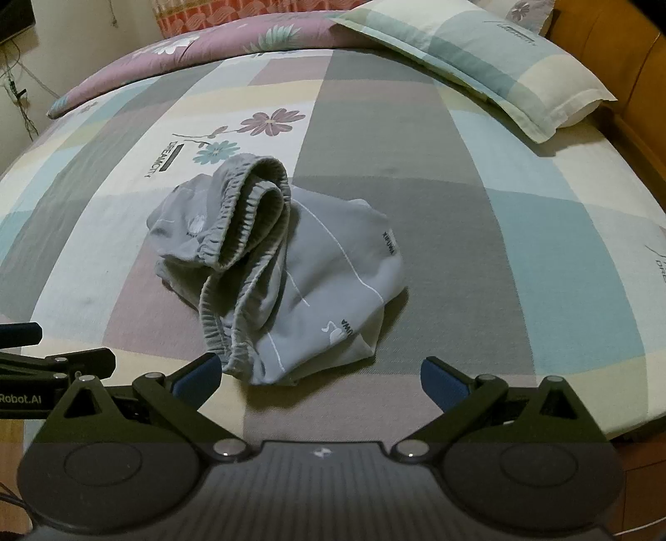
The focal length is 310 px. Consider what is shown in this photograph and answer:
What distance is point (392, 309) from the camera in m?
0.258

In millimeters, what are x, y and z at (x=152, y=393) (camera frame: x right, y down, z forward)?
(-50, 31, 76)

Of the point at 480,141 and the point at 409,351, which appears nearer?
the point at 409,351

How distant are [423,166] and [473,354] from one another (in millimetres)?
252

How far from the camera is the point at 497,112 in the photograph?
467mm

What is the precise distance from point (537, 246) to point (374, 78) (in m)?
0.497

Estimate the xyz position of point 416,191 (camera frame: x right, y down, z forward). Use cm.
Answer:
(10.6, -11.2, 33.9)

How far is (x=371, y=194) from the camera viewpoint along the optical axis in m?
0.340

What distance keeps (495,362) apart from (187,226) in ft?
0.968

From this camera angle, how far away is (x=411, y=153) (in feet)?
1.257

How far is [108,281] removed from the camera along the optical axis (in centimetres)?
29.6

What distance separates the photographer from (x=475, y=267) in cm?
27.7

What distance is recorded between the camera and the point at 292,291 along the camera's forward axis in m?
0.219

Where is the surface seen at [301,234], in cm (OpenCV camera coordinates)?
(-1.7, -3.8, 22.3)

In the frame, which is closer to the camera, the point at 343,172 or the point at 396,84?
the point at 343,172

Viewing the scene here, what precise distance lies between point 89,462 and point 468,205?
1.241ft

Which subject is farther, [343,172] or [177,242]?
[343,172]

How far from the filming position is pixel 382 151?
0.388 metres

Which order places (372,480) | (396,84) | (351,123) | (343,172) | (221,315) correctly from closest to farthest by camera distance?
1. (372,480)
2. (221,315)
3. (343,172)
4. (351,123)
5. (396,84)

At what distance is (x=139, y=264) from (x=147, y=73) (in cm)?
95.8

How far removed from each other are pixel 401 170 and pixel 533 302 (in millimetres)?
223

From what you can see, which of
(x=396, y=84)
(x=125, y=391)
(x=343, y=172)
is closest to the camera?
(x=125, y=391)

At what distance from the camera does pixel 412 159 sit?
376 millimetres
